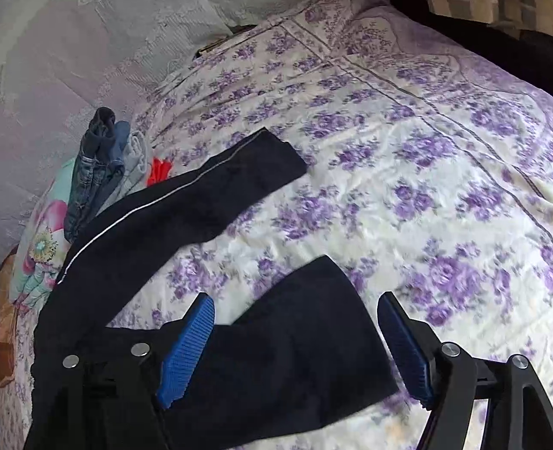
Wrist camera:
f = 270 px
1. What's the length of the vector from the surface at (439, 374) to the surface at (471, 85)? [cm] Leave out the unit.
42.4
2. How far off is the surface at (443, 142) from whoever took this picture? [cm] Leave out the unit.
25.0
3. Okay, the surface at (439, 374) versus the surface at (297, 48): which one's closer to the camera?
surface at (439, 374)
